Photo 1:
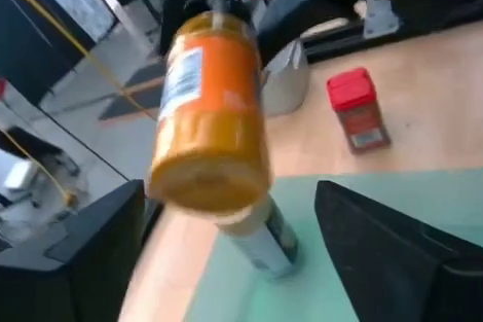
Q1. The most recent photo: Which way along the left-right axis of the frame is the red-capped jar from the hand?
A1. Right

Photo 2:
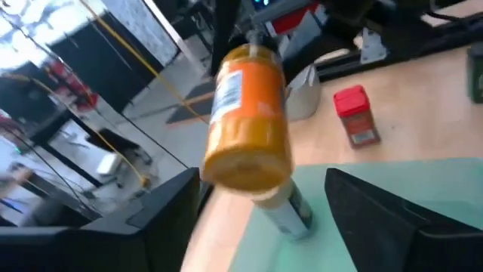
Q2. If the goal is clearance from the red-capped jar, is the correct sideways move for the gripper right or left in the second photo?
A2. Left

